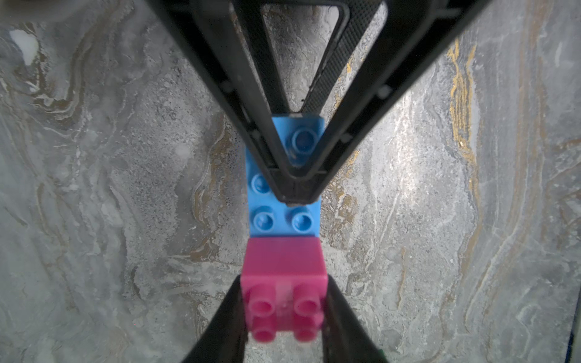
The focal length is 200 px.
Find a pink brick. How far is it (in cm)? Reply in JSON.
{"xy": [283, 280], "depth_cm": 7.1}
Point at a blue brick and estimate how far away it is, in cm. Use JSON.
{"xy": [275, 220], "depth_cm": 8.6}
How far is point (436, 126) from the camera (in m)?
0.15
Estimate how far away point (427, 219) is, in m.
0.17
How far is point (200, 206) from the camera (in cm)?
17.4
